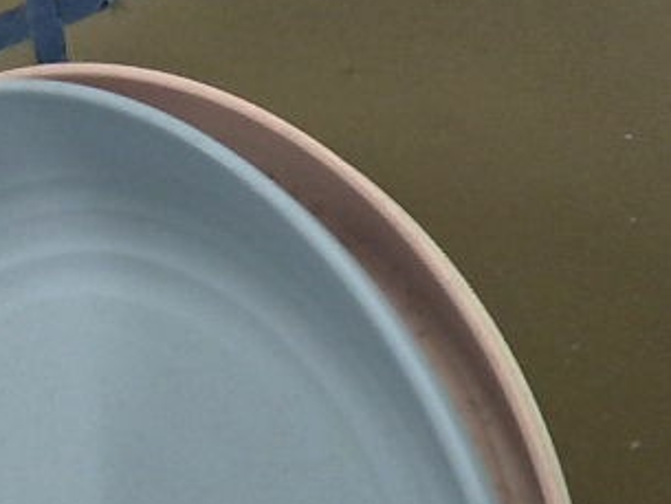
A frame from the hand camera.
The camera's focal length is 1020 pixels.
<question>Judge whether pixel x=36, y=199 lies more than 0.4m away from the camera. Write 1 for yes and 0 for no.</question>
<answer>0</answer>
